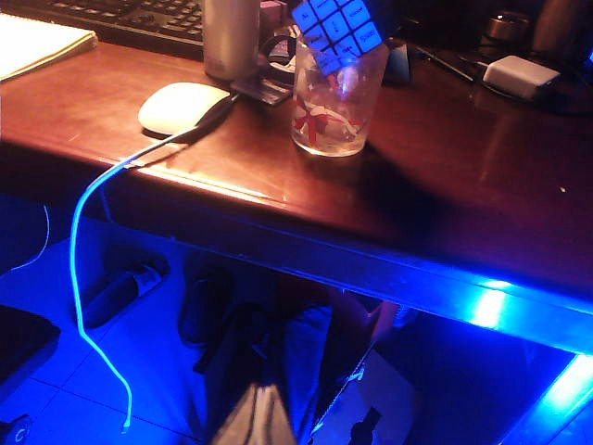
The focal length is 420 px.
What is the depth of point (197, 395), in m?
1.04
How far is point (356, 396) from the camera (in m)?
0.85
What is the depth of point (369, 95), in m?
0.36
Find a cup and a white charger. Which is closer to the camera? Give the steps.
Cup: at (334, 102), depth ≈ 35.9 cm
White charger: at (513, 74), depth ≈ 56.2 cm
Depths: 35.9 < 56.2
Answer: cup
